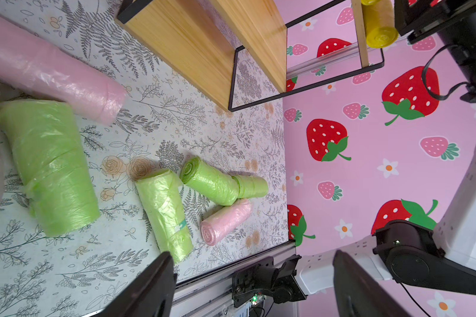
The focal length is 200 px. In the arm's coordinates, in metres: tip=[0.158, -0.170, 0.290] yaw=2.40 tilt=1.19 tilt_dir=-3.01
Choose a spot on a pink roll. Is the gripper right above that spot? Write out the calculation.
Pink roll: at (31, 65)
Spot straight below the gripper: (57, 234)
Offset right in the picture ≈ -0.069 m
Offset up in the picture ≈ 0.159 m
Picture right, in the arm's axes = (cos(yaw), sin(yaw)) = (cos(2.40), sin(2.40)) = (-0.737, 0.675)
Picture up, in the arm's axes = (-sin(yaw), cos(yaw)) = (-0.675, -0.737)
Move = offset right × picture right + offset up × picture up = -0.069 × (-0.737, 0.675) + 0.159 × (-0.675, -0.737) = (-0.056, -0.164) m
Goal = tip + move = (0.158, -0.170) + (-0.056, -0.164) = (0.102, -0.334) m
Length of the move = √((-0.056)² + (-0.164)²) = 0.173 m
Lined up (within 0.02 m)? 0.173 ≥ 0.02, so no
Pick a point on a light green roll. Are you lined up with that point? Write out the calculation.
Light green roll: at (253, 186)
Spot straight below the gripper: (57, 234)
Offset right in the picture ≈ 0.343 m
Offset up in the picture ≈ 0.086 m
Picture right, in the arm's axes = (cos(yaw), sin(yaw)) = (cos(2.40), sin(2.40)) = (-0.737, 0.675)
Picture up, in the arm's axes = (-sin(yaw), cos(yaw)) = (-0.675, -0.737)
Move = offset right × picture right + offset up × picture up = 0.343 × (-0.737, 0.675) + 0.086 × (-0.675, -0.737) = (-0.311, 0.168) m
Goal = tip + move = (0.158, -0.170) + (-0.311, 0.168) = (-0.153, -0.002) m
Length of the move = √((-0.311)² + 0.168²) = 0.353 m
Lined up (within 0.02 m)? 0.353 ≥ 0.02, so no
